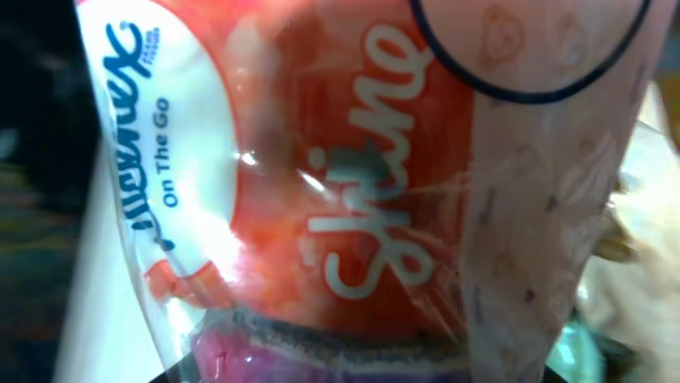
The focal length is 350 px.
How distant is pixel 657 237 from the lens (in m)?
0.222

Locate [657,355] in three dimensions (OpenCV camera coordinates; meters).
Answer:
(0.197, 0.103, 0.214)

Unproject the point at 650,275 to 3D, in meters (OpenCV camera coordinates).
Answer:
(0.200, 0.054, 0.221)

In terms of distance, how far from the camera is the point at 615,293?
22.6cm

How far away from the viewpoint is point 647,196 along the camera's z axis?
0.745ft

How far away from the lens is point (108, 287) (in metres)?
0.320

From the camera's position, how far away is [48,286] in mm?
328

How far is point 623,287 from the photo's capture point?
0.225m

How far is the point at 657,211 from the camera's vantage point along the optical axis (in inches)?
8.82

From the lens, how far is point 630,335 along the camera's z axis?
220 millimetres

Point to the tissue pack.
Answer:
(318,213)
